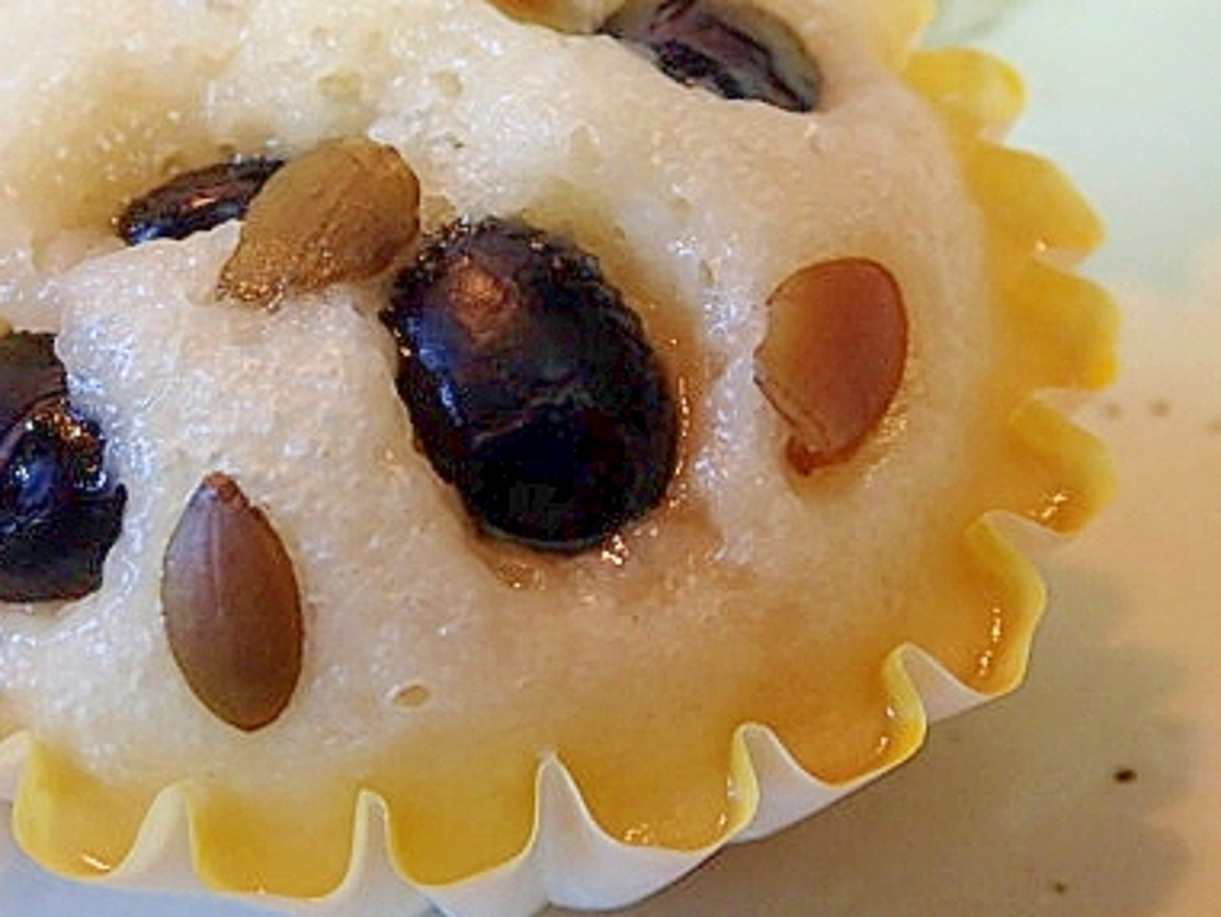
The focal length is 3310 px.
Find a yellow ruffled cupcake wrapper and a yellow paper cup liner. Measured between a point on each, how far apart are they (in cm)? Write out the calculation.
Yellow ruffled cupcake wrapper: pixel (562, 793), depth ~ 13.4 cm
Yellow paper cup liner: pixel (450, 787), depth ~ 13.6 cm
Offset across the image ~ 0.5 cm
Depth offset = 13.6 - 13.4 = 0.2 cm
Total distance = sqrt(offset across the image**2 + depth offset**2) = sqrt(0.5**2 + 0.2**2) = 0.5 cm
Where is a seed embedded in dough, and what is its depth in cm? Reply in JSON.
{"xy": [232, 607], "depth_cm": 13.2}
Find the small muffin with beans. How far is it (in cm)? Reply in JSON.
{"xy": [431, 383], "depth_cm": 13.5}
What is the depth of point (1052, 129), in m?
0.177
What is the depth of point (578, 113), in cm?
14.1
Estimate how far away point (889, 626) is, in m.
0.140
